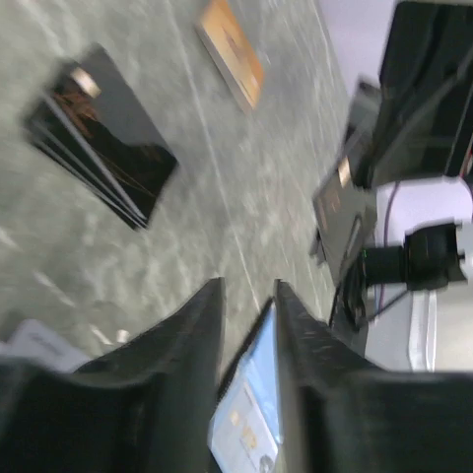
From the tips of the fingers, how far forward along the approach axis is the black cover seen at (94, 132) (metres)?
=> ~0.105 m
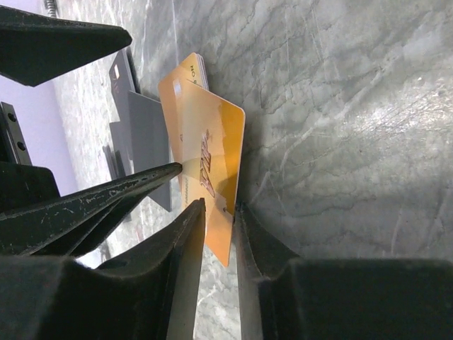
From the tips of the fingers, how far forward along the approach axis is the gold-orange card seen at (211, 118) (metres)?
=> ~0.028 m
